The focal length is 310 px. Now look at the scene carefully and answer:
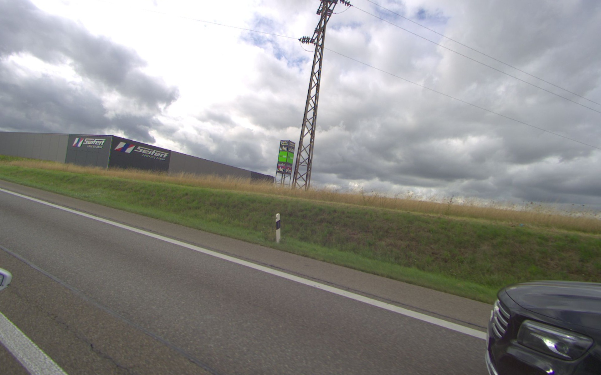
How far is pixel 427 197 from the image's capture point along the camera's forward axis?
13.8 metres

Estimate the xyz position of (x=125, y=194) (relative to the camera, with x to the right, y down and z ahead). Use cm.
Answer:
(-1013, -5, 1771)

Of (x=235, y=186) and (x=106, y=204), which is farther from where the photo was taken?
(x=235, y=186)

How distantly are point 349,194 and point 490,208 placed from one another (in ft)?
19.6

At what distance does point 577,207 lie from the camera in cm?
1244

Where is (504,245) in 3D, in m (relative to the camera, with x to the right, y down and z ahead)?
(5.87, 1.38, 8.95)

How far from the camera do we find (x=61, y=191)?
17134mm

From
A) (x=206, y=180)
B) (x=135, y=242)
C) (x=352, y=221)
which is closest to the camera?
(x=135, y=242)

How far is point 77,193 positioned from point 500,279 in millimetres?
19008

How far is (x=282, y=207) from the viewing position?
43.4 feet

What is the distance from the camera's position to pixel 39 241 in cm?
583

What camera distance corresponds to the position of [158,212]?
13798mm

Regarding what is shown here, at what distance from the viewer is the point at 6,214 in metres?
8.34

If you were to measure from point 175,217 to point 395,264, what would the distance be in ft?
30.3

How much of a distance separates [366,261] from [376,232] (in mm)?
2496

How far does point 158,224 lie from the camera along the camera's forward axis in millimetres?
10382

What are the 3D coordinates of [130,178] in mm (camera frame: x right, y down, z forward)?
(-12873, -1251, 23201)

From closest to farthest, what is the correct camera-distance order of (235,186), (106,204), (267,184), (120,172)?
(106,204) < (267,184) < (235,186) < (120,172)

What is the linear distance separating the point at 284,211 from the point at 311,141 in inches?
386

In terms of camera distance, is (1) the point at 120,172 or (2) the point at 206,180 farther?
(1) the point at 120,172

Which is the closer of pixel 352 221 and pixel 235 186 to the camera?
pixel 352 221

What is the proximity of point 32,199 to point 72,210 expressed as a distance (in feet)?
10.7

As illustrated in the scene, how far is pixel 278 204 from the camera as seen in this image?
13569 millimetres
